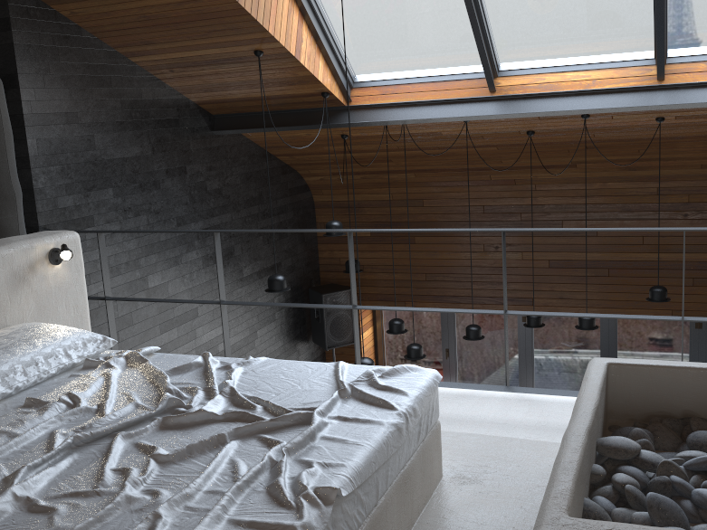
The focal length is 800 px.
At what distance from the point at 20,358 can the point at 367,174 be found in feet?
21.2

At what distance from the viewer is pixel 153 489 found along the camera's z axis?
2163 mm

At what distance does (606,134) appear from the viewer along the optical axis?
24.3 ft

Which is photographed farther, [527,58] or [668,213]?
[668,213]

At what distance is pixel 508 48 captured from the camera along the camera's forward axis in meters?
6.54

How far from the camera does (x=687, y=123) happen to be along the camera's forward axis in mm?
6978

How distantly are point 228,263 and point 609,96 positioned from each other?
388cm

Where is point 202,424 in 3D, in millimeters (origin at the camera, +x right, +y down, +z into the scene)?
(-495, 523, 2624)

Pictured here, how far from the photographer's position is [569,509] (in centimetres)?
206

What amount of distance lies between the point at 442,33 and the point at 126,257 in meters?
3.14

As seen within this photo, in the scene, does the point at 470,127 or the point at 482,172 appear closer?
the point at 470,127

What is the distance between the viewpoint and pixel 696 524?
2393 mm

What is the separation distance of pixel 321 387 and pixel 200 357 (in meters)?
0.64

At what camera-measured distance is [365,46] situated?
6.84 meters

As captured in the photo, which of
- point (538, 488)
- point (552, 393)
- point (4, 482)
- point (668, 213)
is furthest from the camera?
point (668, 213)

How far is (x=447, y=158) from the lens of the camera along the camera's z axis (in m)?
8.51

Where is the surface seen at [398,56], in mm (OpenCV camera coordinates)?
(387, -1783, 6871)

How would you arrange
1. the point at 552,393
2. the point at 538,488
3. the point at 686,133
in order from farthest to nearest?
the point at 686,133
the point at 552,393
the point at 538,488

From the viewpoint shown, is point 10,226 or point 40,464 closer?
point 40,464

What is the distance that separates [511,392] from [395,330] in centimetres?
321

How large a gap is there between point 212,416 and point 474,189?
6.81 meters

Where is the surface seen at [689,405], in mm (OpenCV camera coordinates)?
(1276, 535, 3059)

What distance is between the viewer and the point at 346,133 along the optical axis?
7.94 meters
